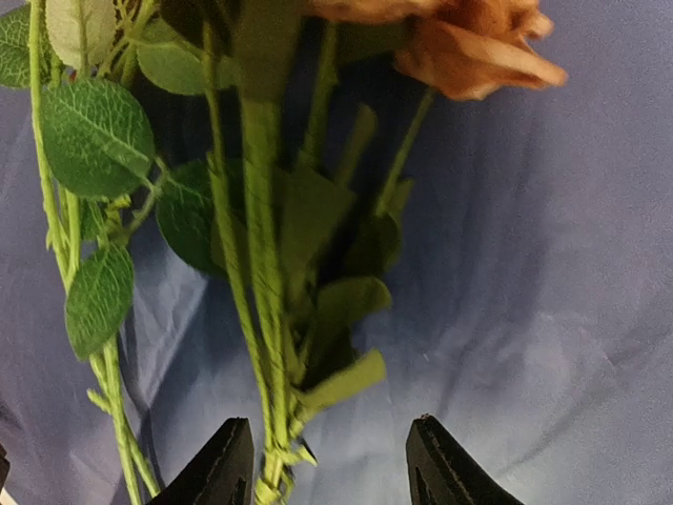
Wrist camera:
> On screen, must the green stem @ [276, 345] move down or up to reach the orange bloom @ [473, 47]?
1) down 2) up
2
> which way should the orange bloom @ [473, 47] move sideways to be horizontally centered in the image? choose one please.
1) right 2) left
2
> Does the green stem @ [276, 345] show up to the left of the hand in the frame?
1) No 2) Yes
2
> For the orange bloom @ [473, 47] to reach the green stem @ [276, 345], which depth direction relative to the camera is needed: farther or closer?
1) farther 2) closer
1
